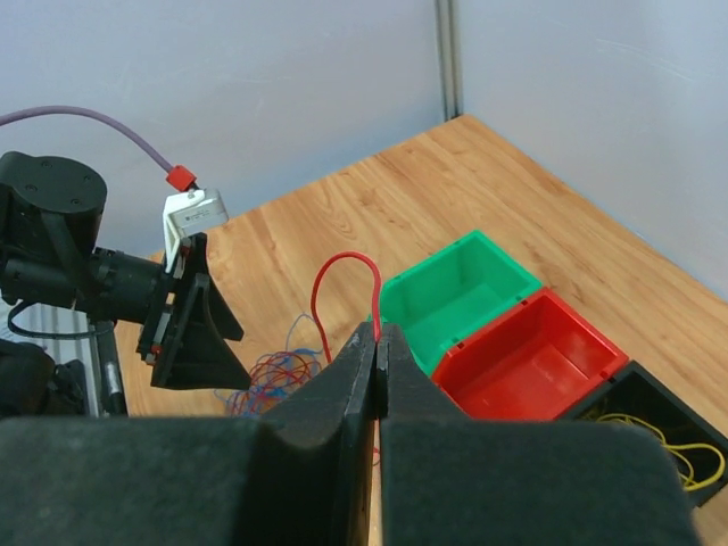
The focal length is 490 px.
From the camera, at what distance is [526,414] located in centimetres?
52.5

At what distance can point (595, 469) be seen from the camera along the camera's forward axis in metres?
0.030

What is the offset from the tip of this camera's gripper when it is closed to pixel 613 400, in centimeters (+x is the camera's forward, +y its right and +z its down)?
(32.3, 24.6, 11.0)

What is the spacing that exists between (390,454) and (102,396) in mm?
729

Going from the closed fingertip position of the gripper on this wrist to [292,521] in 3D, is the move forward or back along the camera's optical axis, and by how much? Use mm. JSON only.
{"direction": "back", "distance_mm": 103}

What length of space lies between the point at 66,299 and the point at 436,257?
38.1 centimetres

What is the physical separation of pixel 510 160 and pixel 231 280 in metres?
0.496

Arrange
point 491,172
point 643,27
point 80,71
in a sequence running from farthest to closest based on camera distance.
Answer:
point 491,172, point 80,71, point 643,27

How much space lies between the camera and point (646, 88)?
0.540 metres

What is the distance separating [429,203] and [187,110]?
1.301 feet

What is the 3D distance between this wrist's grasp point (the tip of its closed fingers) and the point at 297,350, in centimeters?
51.0

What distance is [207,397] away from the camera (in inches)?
24.70

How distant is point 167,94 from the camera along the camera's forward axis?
73.2cm

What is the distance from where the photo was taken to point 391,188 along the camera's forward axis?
826 mm

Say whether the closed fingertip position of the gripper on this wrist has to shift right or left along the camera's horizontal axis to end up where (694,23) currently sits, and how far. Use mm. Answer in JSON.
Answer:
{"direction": "right", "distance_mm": 323}

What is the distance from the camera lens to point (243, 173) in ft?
2.824

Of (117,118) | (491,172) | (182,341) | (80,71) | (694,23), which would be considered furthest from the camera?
(491,172)

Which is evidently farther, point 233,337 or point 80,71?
point 80,71

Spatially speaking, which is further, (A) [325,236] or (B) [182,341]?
(A) [325,236]

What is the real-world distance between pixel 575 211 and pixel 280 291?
453 mm

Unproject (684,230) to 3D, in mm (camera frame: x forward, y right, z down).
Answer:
(579, 401, -53)

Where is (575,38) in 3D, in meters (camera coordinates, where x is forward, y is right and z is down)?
(0.604, 0.272, -0.302)

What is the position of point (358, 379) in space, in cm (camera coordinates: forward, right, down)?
(9.6, -0.1, 2.1)

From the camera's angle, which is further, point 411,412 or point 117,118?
point 117,118

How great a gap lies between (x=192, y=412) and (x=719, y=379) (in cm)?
61.4

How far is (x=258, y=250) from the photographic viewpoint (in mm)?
788

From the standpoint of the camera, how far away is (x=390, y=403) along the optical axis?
85 mm
